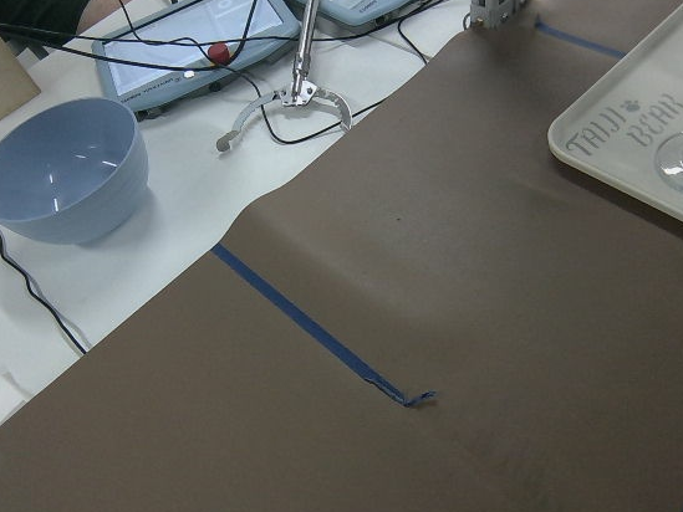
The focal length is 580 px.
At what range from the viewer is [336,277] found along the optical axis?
473 mm

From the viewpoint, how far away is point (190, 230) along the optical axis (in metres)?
0.684

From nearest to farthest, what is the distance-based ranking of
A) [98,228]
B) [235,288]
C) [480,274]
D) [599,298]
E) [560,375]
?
[560,375], [599,298], [480,274], [235,288], [98,228]

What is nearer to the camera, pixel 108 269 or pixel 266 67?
pixel 108 269

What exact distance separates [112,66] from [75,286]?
39.0cm

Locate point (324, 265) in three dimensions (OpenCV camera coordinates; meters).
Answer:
(-0.015, 0.008, 0.484)

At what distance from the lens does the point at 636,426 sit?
35.5 cm

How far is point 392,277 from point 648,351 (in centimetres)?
18.9

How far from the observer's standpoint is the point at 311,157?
71.4 centimetres

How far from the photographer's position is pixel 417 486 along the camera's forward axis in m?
0.363

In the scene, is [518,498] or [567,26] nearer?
[518,498]

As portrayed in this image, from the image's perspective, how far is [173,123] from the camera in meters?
0.815

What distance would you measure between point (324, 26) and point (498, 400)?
0.672 meters

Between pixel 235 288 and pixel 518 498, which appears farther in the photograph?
pixel 235 288

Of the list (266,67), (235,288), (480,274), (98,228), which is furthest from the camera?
(266,67)

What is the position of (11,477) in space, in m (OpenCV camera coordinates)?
(-0.246, 0.166, 0.429)

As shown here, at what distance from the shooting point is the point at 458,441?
374mm

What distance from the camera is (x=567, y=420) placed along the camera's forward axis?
36.7cm

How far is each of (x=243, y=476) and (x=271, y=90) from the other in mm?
570

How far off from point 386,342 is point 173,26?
70.7cm

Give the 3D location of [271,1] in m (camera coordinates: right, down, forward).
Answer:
(-0.105, -0.382, 0.883)

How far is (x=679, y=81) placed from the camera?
20.34 inches

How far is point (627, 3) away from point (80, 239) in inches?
25.37
